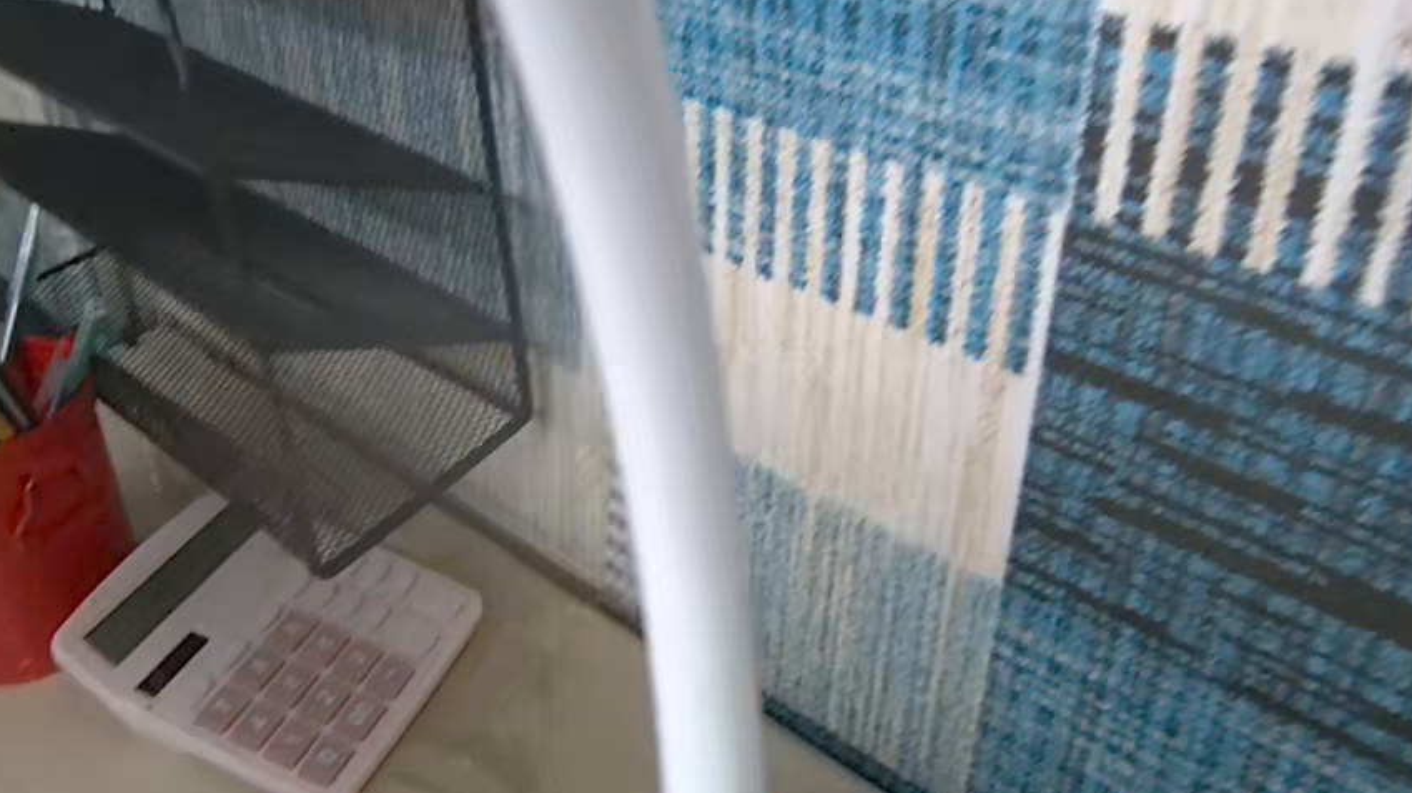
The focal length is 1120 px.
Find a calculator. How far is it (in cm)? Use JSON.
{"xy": [275, 670], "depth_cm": 48.9}
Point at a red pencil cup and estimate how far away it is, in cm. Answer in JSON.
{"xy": [9, 532], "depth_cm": 47.7}
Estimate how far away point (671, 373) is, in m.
0.07
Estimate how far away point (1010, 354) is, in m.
0.39
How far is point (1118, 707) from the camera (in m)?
0.40
